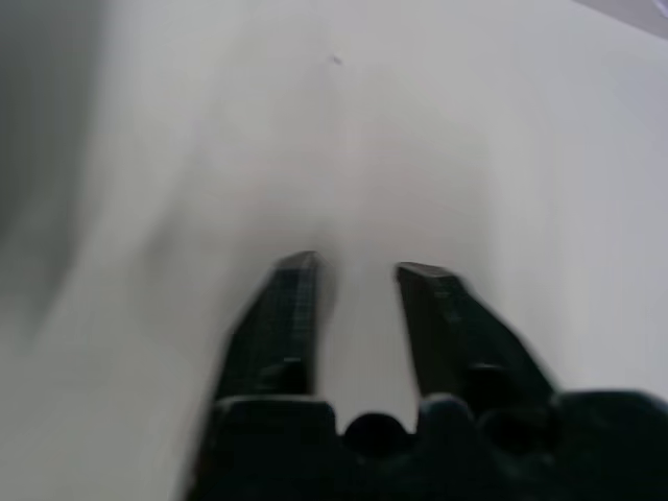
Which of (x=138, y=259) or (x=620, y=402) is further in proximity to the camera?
(x=138, y=259)

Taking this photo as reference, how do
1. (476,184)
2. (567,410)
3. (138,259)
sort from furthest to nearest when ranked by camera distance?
(476,184)
(138,259)
(567,410)

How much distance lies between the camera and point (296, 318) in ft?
0.232

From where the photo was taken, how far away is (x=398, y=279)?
0.102 m

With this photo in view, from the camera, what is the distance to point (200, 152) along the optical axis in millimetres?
119

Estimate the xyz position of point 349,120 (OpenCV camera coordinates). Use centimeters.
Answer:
(0.7, -4.5, 14.2)

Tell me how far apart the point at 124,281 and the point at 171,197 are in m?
0.026

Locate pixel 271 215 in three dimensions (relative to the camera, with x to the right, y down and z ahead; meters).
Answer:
(-0.016, -0.010, 0.119)

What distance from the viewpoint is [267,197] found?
120 millimetres

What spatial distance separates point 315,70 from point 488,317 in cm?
10.9

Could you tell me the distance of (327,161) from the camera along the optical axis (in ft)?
0.435

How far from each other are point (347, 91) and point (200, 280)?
8.6cm

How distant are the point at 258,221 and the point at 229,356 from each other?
0.055m

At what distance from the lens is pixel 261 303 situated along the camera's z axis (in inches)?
2.95

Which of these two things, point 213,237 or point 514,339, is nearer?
point 514,339

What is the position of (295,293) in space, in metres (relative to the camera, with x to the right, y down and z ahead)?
(-0.006, 0.008, 0.076)

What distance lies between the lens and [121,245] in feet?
0.341

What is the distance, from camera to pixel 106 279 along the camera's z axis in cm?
9.9

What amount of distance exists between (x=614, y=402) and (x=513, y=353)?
0.050ft

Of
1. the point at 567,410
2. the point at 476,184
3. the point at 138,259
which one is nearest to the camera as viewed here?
the point at 567,410

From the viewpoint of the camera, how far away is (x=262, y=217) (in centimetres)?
11.8
